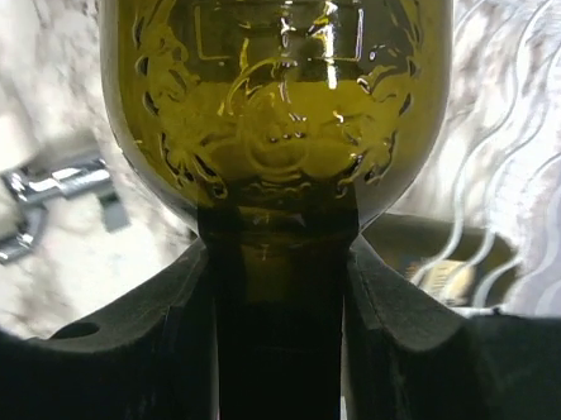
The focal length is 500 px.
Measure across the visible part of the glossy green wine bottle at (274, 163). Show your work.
Physical size ≈ 6.1 cm
Endpoints: (131, 163), (423, 163)
Size in pixels = 423 − 131 = 292 px
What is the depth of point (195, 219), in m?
0.103
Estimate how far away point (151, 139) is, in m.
0.096
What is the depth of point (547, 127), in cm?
51.9
